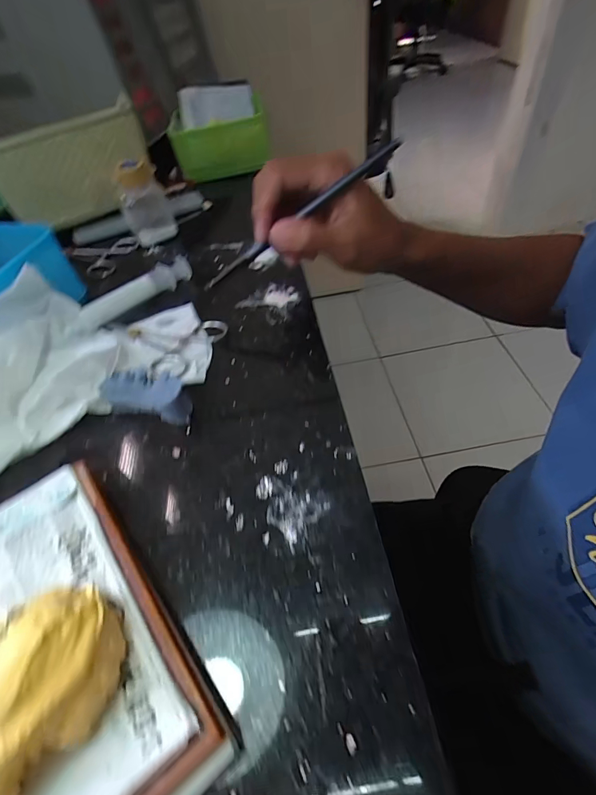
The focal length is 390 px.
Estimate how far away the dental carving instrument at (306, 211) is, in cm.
26.7
